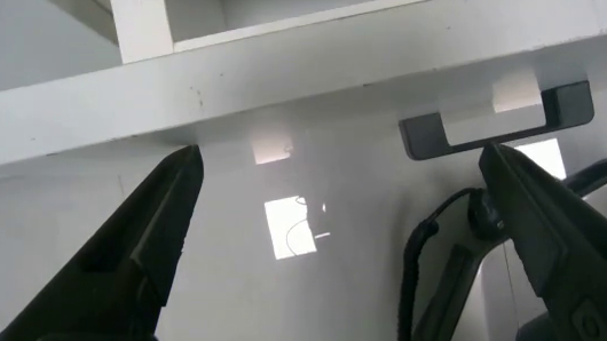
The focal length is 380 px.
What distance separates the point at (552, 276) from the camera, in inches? 3.4
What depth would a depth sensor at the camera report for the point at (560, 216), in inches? 3.5
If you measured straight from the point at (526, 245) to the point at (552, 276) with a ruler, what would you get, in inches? 0.5
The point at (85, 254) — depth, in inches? 3.3
